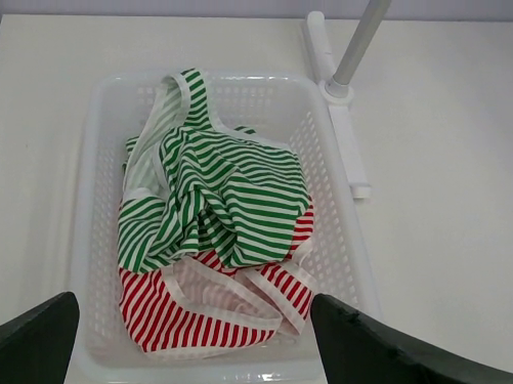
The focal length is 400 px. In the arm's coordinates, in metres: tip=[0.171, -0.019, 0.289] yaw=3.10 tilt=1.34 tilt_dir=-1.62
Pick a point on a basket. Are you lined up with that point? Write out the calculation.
Basket: at (278, 104)
Where the gripper would land, going straight down: (187, 381)
Gap right in the image ≈ 0.101 m
Gap up in the image ≈ 0.332 m
Image right, in the arm's axes = (cos(yaw), sin(yaw)) = (cos(3.10), sin(3.10)) = (-0.999, 0.042)
Image up, in the arm's axes = (-sin(yaw), cos(yaw)) = (-0.042, -0.999)
Move = gap right × image right + gap up × image up = 0.101 × (-0.999, 0.042) + 0.332 × (-0.042, -0.999) = (-0.115, -0.327) m
New position = tip + move = (0.171, -0.019) + (-0.115, -0.327) = (0.056, -0.346) m
Distance to move = √((-0.115)² + (-0.327)²) = 0.347 m
Lined up (within 0.02 m)? 0.347 ≥ 0.02, so no
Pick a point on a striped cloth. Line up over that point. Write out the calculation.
Striped cloth: at (209, 186)
Where the gripper would land, going straight down: (187, 381)
Gap right in the image ≈ 0.016 m
Gap up in the image ≈ 0.183 m
Image right, in the arm's axes = (cos(yaw), sin(yaw)) = (cos(3.10), sin(3.10)) = (-0.999, 0.042)
Image up, in the arm's axes = (-sin(yaw), cos(yaw)) = (-0.042, -0.999)
Move = gap right × image right + gap up × image up = 0.016 × (-0.999, 0.042) + 0.183 × (-0.042, -0.999) = (-0.024, -0.182) m
New position = tip + move = (0.171, -0.019) + (-0.024, -0.182) = (0.147, -0.201) m
Distance to move = √((-0.024)² + (-0.182)²) = 0.184 m
Lined up already (within 0.02 m)? 0.184 ≥ 0.02, so no
